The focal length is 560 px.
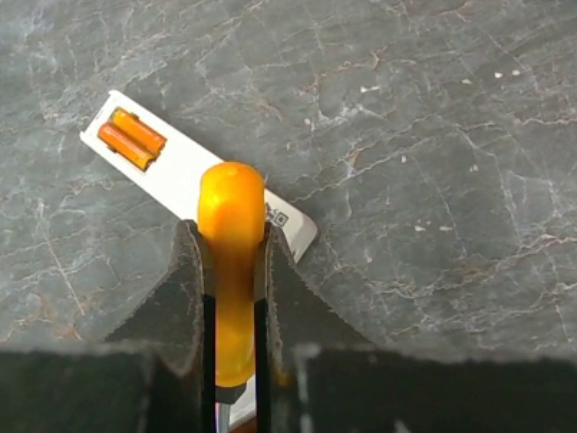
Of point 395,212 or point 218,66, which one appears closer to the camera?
point 395,212

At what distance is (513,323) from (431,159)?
7.5cm

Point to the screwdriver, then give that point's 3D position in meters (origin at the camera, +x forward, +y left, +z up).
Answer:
(231, 235), at (0.129, 0.013, -0.004)

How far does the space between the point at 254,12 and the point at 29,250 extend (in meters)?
0.194

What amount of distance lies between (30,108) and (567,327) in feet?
1.094

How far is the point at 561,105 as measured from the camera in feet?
0.779

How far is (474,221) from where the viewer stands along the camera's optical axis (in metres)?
0.238

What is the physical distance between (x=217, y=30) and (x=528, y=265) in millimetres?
208

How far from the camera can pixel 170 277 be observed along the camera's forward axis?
0.370 feet

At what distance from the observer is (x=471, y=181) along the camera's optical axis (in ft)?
0.798

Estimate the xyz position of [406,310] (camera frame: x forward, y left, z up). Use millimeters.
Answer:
(239, -48, -38)

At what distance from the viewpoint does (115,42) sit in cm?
35.0

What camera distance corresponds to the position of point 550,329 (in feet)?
0.715

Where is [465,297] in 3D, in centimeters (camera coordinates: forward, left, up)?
(23.2, -7.0, -3.2)

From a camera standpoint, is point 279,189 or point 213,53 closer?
point 279,189

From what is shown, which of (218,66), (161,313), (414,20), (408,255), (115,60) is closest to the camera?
(161,313)

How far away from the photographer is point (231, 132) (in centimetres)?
29.6

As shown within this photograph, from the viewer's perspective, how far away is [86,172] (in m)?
0.327
